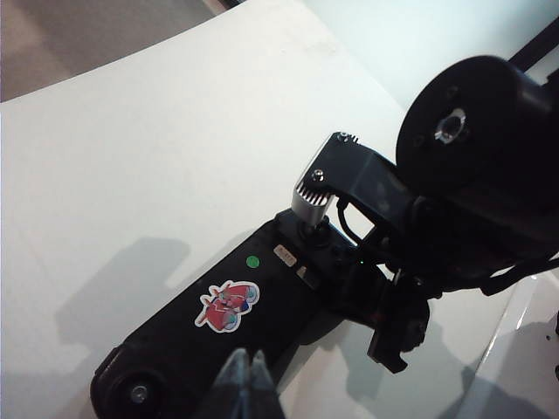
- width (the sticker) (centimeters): 3.7
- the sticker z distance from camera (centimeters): 28.3
